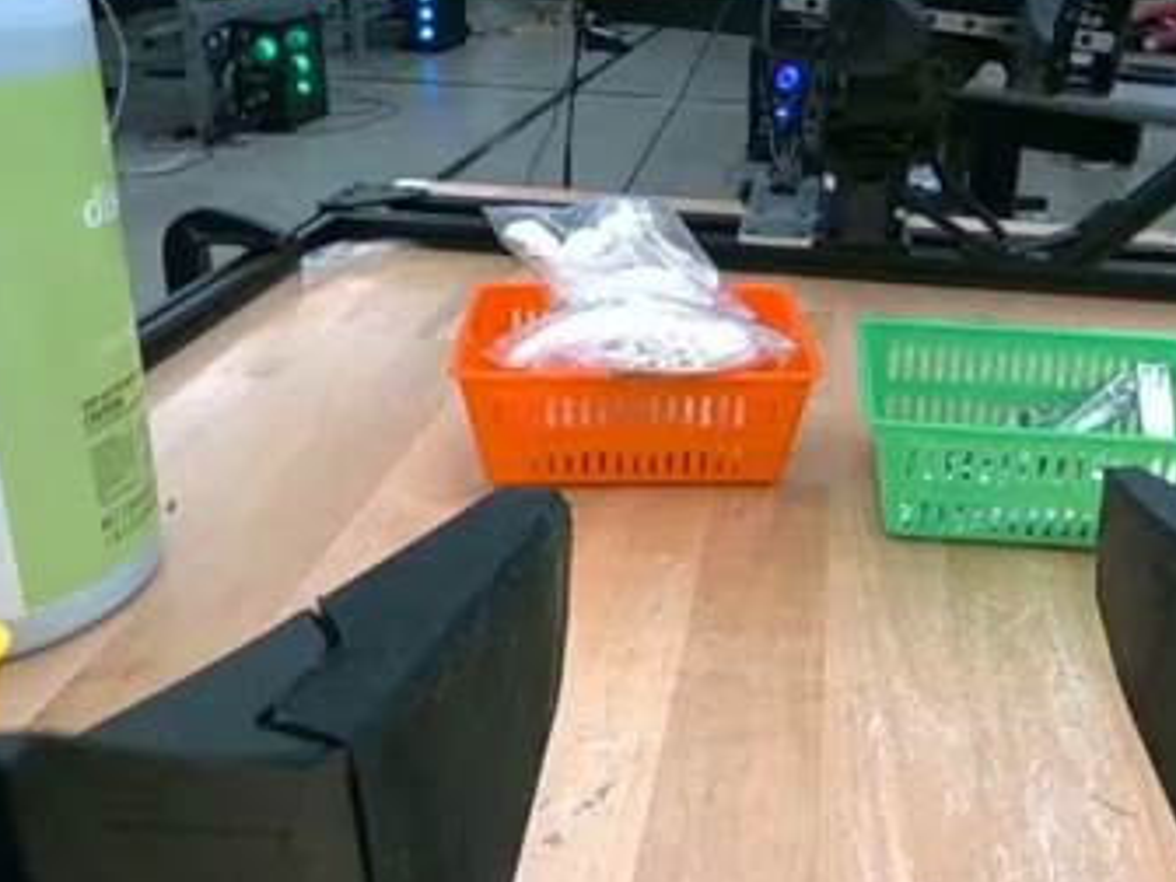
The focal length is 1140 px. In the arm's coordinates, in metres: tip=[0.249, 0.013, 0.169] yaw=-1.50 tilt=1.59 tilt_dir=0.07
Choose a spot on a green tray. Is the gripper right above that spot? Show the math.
Green tray: pixel (985, 484)
Spot straight below the gripper: below the picture
Offset right in the picture ≈ 0.095 m
Offset up in the picture ≈ 0.299 m
Picture right, in the arm's axes = (cos(yaw), sin(yaw)) = (cos(-1.50), sin(-1.50)) = (0.071, -0.997)
Picture up, in the arm's axes = (-sin(yaw), cos(yaw)) = (0.997, 0.071)
Move = offset right · picture right + offset up · picture up = 0.095 · (0.071, -0.997) + 0.299 · (0.997, 0.071) = (0.305, -0.073) m
Target = tip + move = (0.249, 0.013) + (0.305, -0.073) = (0.554, -0.060) m
Distance to move = √(0.305² + (-0.073)²) = 0.314 m
Lined up (within 0.02 m)? 0.314 ≥ 0.02, so no
